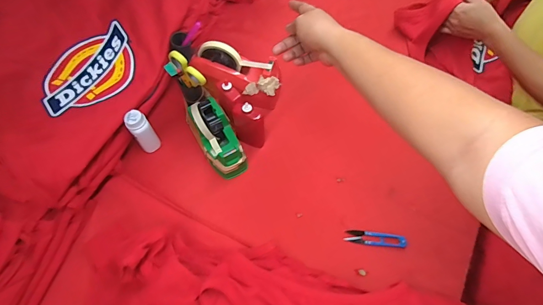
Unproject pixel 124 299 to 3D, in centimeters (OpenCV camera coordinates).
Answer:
(-23.0, 23.0, 53.9)

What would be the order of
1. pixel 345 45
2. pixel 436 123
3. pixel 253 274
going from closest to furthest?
pixel 436 123 → pixel 345 45 → pixel 253 274

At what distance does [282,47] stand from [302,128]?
0.192 m

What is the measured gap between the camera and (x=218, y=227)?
61.8 cm

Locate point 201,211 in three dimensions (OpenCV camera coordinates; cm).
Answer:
(-13.1, 11.0, 64.1)

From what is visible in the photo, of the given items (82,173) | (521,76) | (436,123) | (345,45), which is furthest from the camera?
(521,76)

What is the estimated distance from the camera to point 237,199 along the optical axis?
0.655 m

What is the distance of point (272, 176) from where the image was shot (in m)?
0.675

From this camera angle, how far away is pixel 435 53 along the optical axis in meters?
0.801

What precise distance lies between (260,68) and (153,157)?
28.1cm

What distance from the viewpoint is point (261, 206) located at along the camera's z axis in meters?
0.647

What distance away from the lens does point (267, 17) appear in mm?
896

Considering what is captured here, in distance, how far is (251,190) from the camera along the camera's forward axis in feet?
2.179

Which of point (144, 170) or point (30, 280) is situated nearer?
point (30, 280)

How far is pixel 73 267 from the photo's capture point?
0.600 m

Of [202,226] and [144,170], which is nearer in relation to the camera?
[202,226]

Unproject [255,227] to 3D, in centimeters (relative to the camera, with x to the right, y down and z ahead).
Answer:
(-2.9, 13.5, 62.2)

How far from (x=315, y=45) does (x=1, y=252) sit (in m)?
0.561

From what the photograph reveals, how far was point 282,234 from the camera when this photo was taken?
0.615 m

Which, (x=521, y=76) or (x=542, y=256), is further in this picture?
(x=521, y=76)

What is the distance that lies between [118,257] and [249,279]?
20.3 centimetres

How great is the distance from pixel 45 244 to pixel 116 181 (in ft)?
0.505

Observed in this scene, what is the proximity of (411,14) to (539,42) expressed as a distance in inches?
10.39
